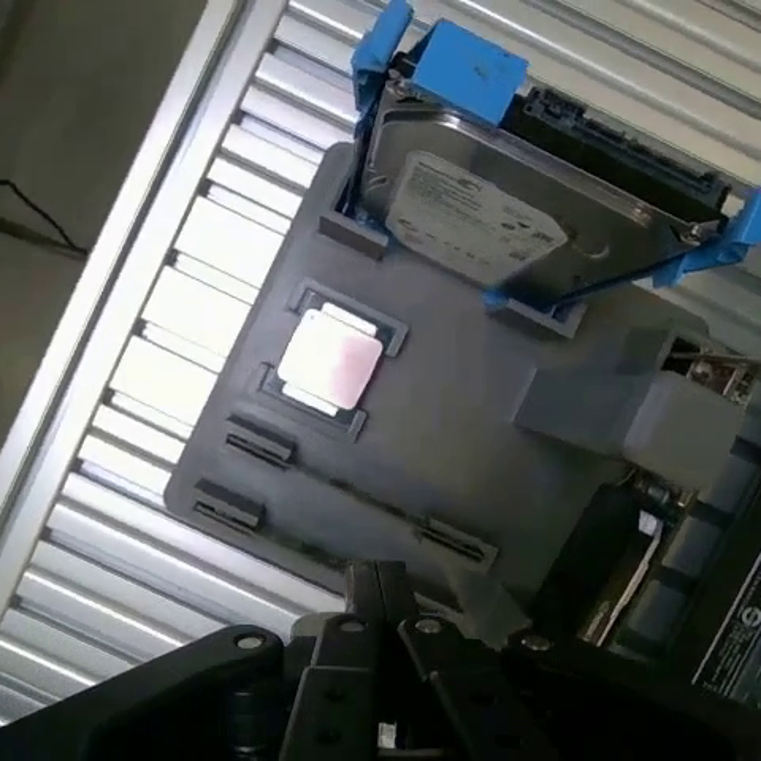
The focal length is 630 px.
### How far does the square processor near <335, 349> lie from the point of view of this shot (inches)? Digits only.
11.8

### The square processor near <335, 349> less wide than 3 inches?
yes

